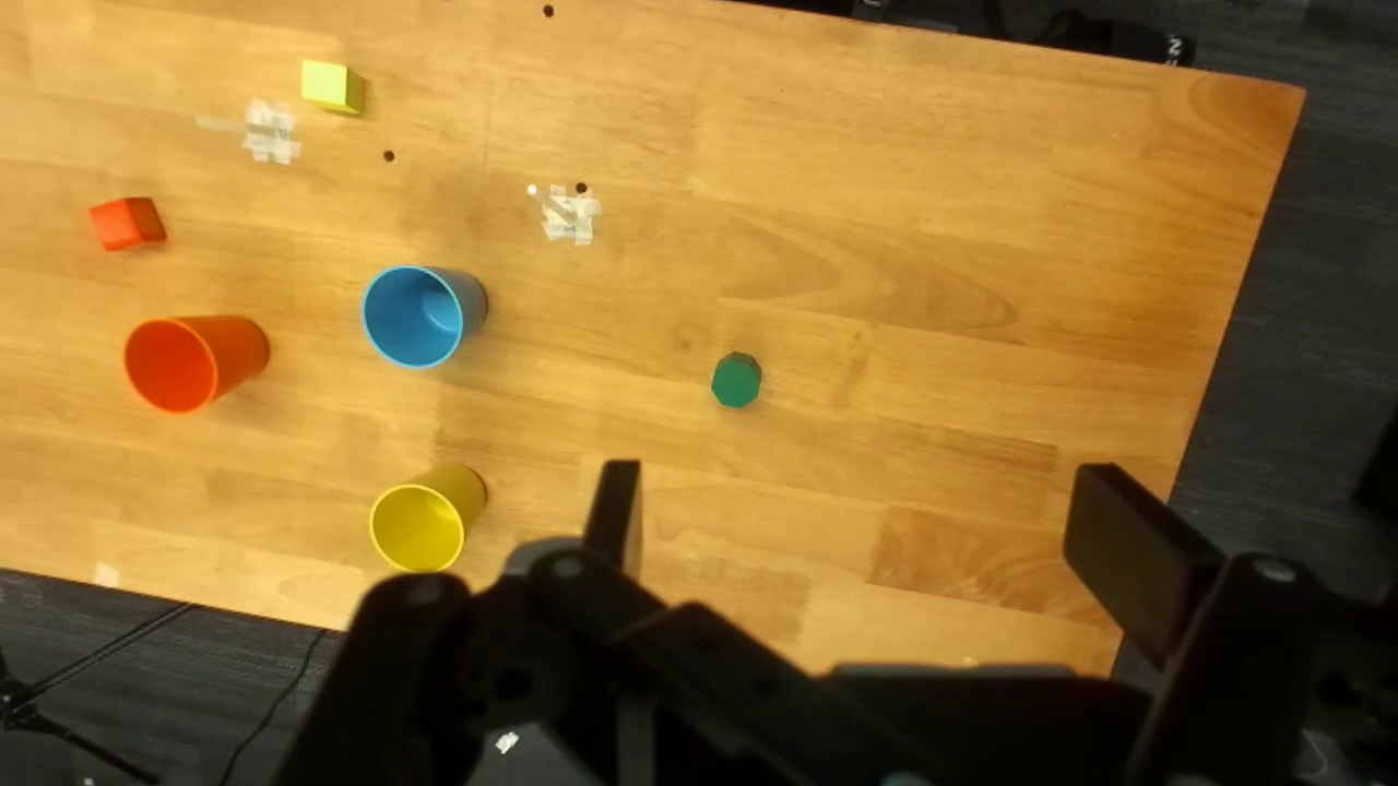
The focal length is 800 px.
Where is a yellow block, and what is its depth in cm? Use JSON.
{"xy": [330, 87], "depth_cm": 61.1}
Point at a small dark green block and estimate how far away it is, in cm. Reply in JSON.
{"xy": [737, 381], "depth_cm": 63.7}
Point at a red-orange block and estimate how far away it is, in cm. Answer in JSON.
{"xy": [127, 223], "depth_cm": 65.0}
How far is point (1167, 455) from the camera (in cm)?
66.4
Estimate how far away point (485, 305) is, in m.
0.671
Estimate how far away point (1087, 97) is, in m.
0.601
